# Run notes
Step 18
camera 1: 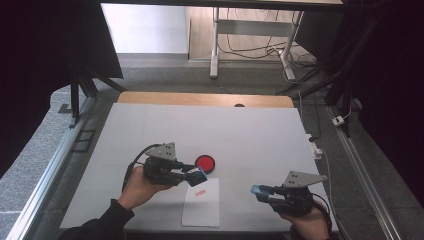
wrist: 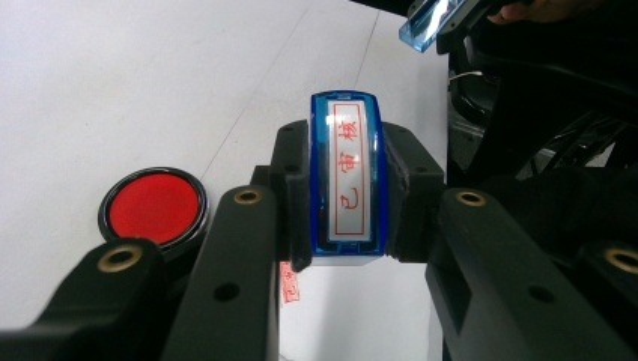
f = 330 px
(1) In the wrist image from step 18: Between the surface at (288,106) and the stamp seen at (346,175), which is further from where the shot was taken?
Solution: the surface at (288,106)
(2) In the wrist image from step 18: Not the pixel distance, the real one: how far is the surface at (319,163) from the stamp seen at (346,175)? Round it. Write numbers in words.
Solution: one centimetre
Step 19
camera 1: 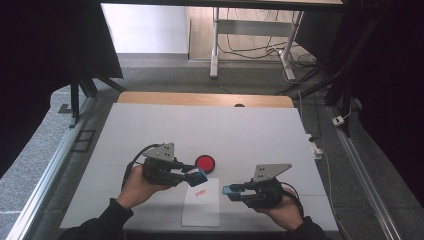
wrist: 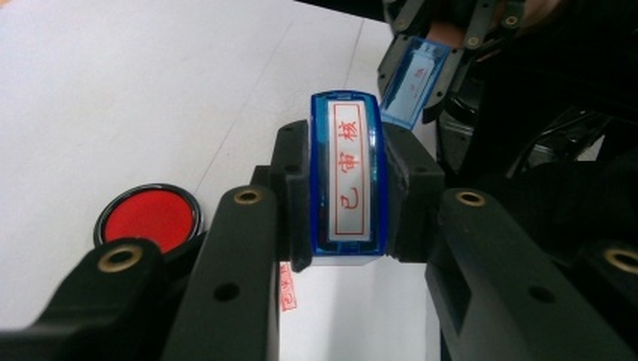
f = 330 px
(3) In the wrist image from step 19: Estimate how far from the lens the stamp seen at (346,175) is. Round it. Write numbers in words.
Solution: ten centimetres
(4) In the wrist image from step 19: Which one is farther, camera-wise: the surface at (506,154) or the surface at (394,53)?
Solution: the surface at (506,154)
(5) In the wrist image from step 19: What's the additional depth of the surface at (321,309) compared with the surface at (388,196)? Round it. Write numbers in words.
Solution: twelve centimetres
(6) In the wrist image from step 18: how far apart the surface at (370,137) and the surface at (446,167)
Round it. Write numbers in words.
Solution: twenty-four centimetres
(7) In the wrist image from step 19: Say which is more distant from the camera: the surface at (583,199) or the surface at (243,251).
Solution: the surface at (583,199)
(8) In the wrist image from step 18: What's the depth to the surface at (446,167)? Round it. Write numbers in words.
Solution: thirty-one centimetres
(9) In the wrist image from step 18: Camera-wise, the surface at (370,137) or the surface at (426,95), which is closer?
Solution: the surface at (370,137)
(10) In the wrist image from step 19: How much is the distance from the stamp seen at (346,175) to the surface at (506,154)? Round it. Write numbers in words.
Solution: forty centimetres
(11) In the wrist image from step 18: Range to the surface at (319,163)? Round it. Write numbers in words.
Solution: ten centimetres
